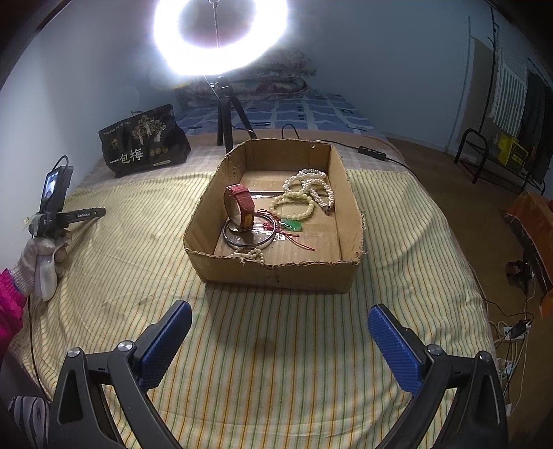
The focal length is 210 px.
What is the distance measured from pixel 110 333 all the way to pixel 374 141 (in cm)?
72.4

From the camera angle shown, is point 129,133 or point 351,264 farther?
point 129,133

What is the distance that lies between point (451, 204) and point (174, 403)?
53.50 inches

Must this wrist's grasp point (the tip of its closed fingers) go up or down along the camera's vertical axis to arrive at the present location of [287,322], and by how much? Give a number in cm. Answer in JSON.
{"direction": "down", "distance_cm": 4.4}

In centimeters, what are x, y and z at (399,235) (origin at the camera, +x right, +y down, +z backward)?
(17.4, -0.7, -26.8)

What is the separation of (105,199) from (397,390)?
1.981 feet

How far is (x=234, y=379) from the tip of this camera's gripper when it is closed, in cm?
10.3

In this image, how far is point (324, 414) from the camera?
0.135 m

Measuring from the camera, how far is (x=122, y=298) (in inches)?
8.33

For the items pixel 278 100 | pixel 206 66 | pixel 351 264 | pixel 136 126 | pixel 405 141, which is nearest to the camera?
pixel 351 264

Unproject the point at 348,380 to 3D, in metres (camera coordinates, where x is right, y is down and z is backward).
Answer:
(0.064, 0.127, -0.155)

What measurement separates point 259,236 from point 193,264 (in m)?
0.099

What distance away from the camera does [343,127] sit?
2.092 feet

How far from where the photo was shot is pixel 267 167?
0.381m

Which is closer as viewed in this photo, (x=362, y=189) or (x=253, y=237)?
(x=253, y=237)

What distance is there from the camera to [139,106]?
2.157ft

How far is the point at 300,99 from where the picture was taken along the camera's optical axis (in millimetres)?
977

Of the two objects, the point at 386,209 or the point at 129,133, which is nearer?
the point at 386,209

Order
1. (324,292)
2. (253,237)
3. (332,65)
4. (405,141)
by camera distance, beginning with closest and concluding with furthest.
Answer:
1. (324,292)
2. (253,237)
3. (332,65)
4. (405,141)

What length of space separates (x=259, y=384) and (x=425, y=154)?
1.906 m

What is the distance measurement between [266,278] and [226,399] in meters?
0.121

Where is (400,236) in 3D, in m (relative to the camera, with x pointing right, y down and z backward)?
(0.175, -0.006, -0.267)

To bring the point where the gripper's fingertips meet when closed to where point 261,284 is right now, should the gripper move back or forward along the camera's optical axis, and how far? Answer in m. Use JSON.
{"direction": "forward", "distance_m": 0.074}

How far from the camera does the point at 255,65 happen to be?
31.97 inches

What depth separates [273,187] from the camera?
0.336 meters

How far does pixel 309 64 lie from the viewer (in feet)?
2.657

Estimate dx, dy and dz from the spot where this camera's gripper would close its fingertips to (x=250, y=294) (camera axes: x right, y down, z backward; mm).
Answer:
(-30, 21, -92)
